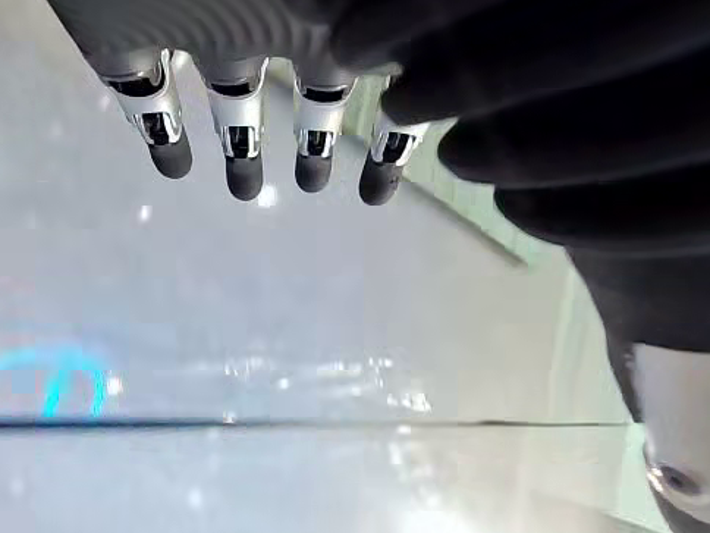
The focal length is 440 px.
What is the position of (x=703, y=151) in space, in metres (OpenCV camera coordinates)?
(0.037, -0.012, 0.049)

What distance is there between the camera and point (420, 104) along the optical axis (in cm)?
6.4

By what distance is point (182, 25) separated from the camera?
0.228ft

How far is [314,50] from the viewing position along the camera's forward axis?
6.9cm

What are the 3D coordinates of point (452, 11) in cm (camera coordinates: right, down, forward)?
(1.1, -2.8, 5.0)

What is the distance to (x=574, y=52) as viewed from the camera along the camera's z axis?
0.047 metres

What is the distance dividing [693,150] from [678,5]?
0.017 m

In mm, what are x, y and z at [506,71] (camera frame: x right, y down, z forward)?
(18, -23, 53)

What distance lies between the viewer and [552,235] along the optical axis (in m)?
0.074

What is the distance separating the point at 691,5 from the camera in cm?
3.9

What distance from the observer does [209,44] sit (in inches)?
2.94

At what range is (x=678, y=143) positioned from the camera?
50 millimetres

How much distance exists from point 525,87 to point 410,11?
16 mm

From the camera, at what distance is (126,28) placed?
0.072 meters
